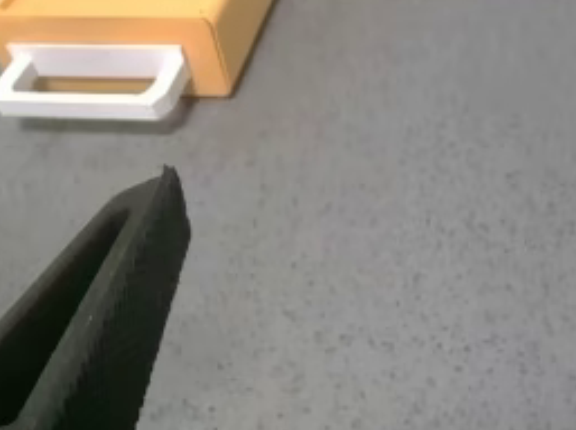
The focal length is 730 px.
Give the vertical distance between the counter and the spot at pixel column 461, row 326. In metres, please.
0.000
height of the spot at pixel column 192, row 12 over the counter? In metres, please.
0.078
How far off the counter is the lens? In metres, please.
0.358
